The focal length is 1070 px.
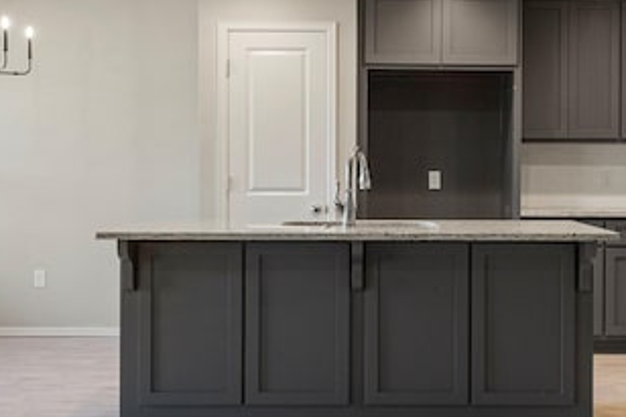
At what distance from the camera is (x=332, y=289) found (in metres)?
4.68

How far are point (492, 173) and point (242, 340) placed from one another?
305 centimetres

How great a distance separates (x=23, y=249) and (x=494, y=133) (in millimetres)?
3337

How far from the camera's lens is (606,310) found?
6.72 metres

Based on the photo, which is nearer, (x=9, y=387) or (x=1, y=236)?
(x=9, y=387)

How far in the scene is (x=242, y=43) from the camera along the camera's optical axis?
6632mm

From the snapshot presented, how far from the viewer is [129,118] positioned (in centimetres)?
747

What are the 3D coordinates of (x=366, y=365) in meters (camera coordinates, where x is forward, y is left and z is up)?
(4.69, -0.24, -0.68)

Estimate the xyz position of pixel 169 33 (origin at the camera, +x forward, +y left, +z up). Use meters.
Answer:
(7.41, 0.98, 1.20)

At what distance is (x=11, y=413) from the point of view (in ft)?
17.1

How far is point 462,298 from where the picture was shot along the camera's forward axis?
4.65 metres

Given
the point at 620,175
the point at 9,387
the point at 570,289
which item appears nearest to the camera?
the point at 570,289

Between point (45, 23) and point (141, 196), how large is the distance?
136 cm

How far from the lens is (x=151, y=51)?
7.43 m

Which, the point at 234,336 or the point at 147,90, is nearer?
the point at 234,336

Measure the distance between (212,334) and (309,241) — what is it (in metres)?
0.59

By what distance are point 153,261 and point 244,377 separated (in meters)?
0.64

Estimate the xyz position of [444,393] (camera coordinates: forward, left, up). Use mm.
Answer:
(4676, -572, -804)

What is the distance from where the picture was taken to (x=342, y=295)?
4.67m

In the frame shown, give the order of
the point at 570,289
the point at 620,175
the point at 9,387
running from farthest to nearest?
the point at 620,175 → the point at 9,387 → the point at 570,289

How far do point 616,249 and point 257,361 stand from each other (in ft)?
9.67

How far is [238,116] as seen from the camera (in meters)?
6.67
